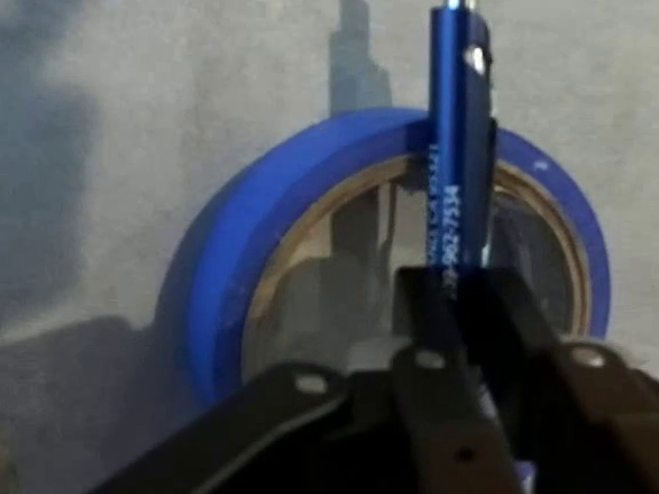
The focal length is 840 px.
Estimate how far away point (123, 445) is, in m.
0.19
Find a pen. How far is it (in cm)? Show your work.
Position in the image: (461, 126)
Endpoints: (429, 118), (495, 119)
Apparent size = √((495 − 429)² + (119 − 118)²) = 66 px
Physical size ≈ 1.2 cm
Depth = focal length × physical size ÷ apparent size = 840 × 1.2 ÷ 66 = 15.3 cm
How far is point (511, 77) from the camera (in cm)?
20.5
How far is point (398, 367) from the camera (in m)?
0.13
